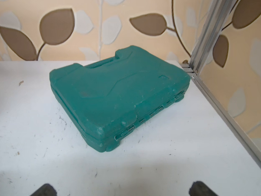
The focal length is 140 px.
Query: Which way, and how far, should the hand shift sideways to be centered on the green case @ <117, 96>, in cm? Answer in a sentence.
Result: With respect to the gripper tips, the lateral displacement of the green case @ <117, 96> is 0.5cm to the left.
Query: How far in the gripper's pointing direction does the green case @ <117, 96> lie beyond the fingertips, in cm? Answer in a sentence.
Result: In the gripper's forward direction, the gap from the tips to the green case @ <117, 96> measures 16.0cm.
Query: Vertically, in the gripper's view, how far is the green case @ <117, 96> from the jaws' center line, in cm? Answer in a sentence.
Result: In the wrist camera image, the vertical offset of the green case @ <117, 96> from the gripper's pointing line is 0.6cm up.
